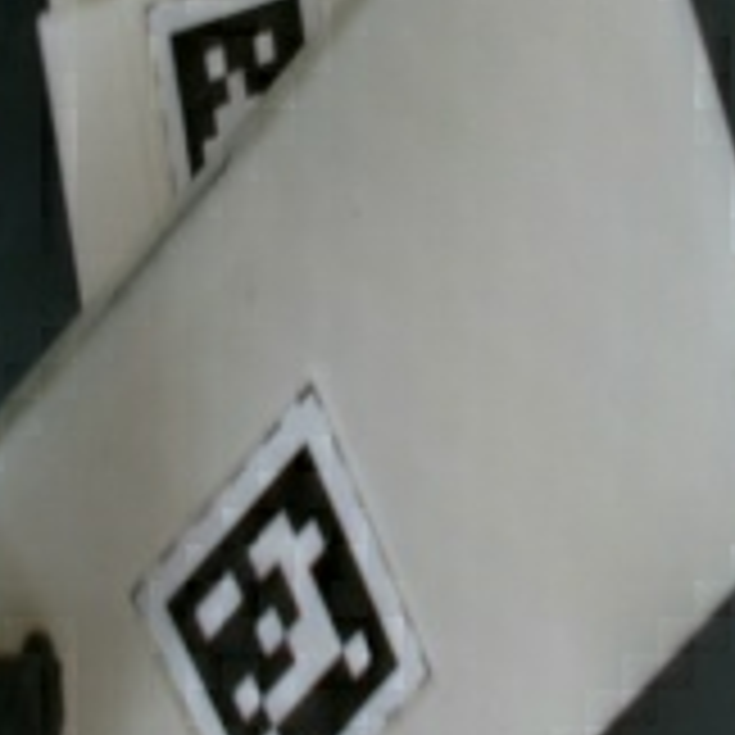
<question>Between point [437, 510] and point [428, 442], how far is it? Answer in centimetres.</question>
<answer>0.5 cm.</answer>
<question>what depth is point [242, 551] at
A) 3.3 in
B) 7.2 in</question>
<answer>A</answer>
